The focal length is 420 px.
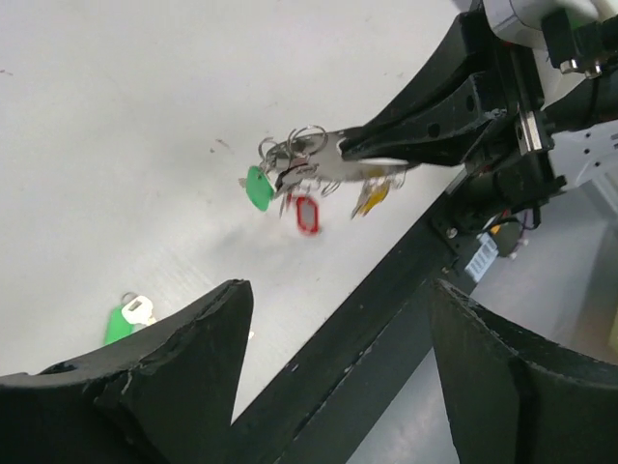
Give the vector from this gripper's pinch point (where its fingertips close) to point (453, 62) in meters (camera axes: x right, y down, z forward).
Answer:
(0.057, -0.099, 0.043)

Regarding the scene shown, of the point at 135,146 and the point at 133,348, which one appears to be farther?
the point at 135,146

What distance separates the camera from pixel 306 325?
48.4cm

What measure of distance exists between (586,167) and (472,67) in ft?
1.139

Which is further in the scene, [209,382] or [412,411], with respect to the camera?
[412,411]

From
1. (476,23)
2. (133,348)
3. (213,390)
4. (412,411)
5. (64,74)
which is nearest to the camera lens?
(133,348)

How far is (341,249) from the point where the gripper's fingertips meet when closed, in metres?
0.372

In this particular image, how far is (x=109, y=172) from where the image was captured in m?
0.447

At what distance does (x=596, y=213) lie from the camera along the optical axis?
0.714 metres

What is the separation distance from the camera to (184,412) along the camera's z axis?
0.295ft

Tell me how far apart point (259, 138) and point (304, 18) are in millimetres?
196

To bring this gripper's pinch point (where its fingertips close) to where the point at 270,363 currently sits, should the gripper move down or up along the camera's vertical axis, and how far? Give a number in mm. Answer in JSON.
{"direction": "down", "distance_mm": 124}

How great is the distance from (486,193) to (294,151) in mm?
377

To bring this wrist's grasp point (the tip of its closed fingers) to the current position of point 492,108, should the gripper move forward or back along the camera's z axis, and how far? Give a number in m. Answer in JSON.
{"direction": "forward", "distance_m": 0.032}

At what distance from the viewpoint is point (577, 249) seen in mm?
675

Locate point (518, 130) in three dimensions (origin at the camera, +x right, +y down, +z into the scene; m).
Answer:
(0.098, -0.047, 0.188)

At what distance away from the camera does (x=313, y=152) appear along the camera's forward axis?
273 millimetres

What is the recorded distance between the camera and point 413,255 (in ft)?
1.818

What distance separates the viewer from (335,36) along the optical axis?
1.927ft

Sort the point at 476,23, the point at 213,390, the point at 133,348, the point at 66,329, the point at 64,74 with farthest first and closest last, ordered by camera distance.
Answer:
the point at 64,74 → the point at 66,329 → the point at 476,23 → the point at 213,390 → the point at 133,348

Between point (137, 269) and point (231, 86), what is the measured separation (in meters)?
0.241

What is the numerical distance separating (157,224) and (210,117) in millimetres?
140

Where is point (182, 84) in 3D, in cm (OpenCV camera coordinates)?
(-14.5, -16.9, 49.5)

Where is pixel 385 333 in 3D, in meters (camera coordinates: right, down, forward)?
(0.096, 0.125, 0.515)

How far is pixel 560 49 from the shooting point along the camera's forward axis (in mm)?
134

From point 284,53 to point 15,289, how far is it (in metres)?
0.399
